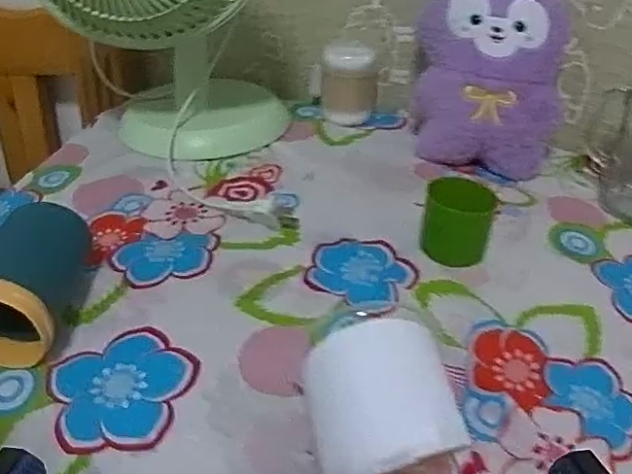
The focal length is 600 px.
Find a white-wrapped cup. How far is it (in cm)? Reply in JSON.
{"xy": [388, 425], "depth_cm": 23.0}
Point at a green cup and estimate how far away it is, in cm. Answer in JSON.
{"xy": [458, 206], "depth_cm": 41.7}
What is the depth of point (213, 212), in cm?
46.2
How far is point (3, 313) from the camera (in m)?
0.348
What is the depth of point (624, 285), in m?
0.401
